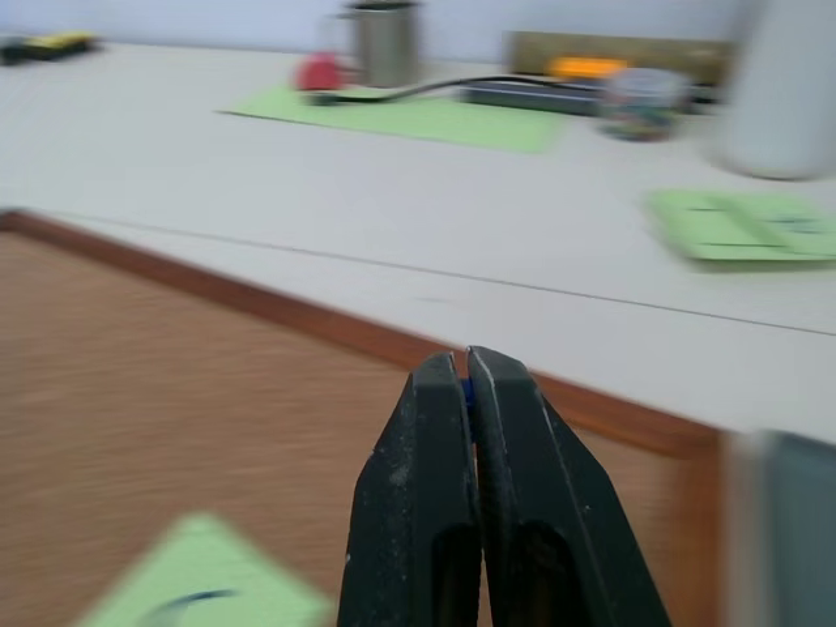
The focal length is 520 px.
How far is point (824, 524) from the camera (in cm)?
14.5
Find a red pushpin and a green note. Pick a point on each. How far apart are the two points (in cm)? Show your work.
Red pushpin: pixel (320, 75), depth ≈ 48.5 cm
Green note: pixel (204, 578), depth ≈ 13.8 cm
Offset across the image ≈ 30.1 cm
Depth offset = 48.5 − 13.8 = 34.7 cm
Straight-line distance = √(offset across the image² + depth offset²) = √(30.1² + 34.7²) = 45.9 cm
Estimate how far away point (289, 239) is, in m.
0.287
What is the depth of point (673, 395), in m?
0.194
